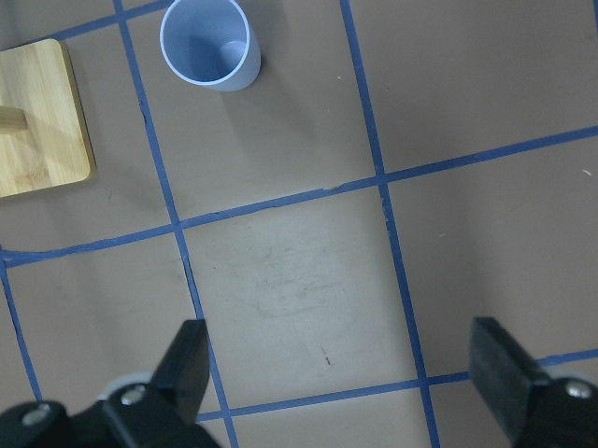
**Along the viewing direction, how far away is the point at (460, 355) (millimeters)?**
491

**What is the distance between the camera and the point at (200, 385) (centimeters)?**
13.3

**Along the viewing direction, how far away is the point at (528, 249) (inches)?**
18.4

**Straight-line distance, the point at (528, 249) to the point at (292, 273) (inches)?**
10.1

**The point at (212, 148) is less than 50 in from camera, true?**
Yep

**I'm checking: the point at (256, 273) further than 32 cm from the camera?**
Yep

